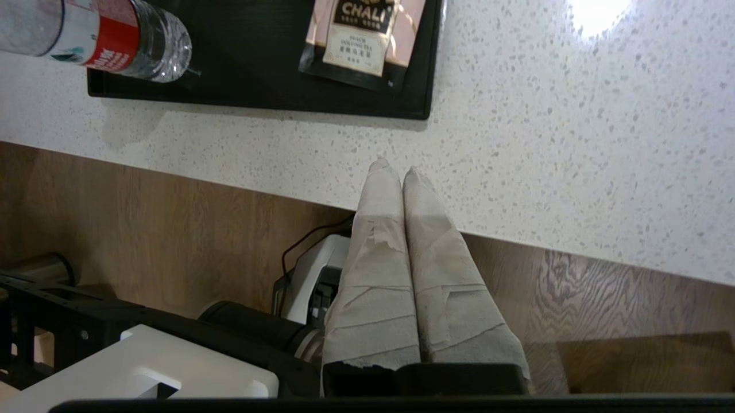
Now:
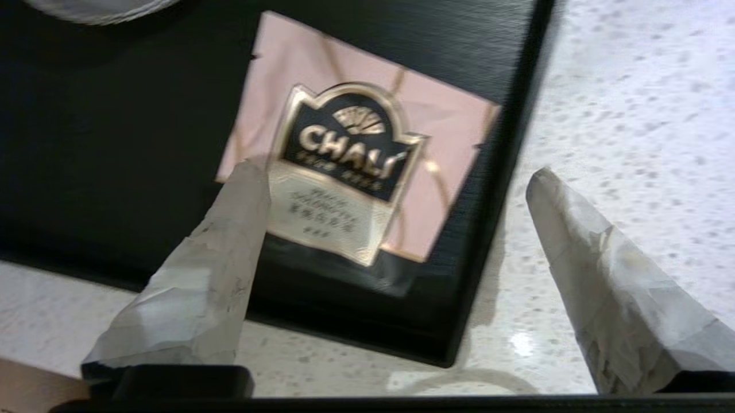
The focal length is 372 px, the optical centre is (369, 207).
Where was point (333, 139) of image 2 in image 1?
[357, 6]
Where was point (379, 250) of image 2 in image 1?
[384, 63]
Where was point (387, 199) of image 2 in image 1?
[385, 33]
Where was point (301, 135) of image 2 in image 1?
[342, 7]
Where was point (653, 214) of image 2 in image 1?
[533, 17]
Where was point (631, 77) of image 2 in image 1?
out of view
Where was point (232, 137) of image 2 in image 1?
[312, 18]
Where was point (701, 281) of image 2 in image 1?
[572, 52]
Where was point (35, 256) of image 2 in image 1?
[223, 103]
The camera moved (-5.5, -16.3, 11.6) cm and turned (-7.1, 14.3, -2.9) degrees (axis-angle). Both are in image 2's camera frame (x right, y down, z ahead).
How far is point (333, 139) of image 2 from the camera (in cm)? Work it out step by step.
In image 1: (357, 6)
Lens distortion: small
Without the rotation = (357, 6) rotated by (7.1, -14.3, 2.9) degrees = (269, -71)
Disparity in y = -71 - 139 = -210 px
Pixels from centre = -71 - 207 = -278 px
Depth = (focal length · move down - pixels from centre · move ahead) / disparity = (372 · (-16.3) - (-278) · 11.6) / (-210) = (-6063.6 - (-3224.8)) / (-210) = -2838.8 / (-210) = 13.5 cm
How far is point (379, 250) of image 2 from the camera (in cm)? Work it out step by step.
In image 1: (384, 63)
Lens distortion: small
Without the rotation = (384, 63) rotated by (7.1, -14.3, 2.9) degrees = (297, 2)
Disparity in y = 2 - 250 = -248 px
Pixels from centre = 2 - 207 = -205 px
Depth = (focal length · move down - pixels from centre · move ahead) / disparity = (372 · (-16.3) - (-205) · 11.6) / (-248) = (-6063.6 - (-2378)) / (-248) = -3685.6 / (-248) = 14.9 cm
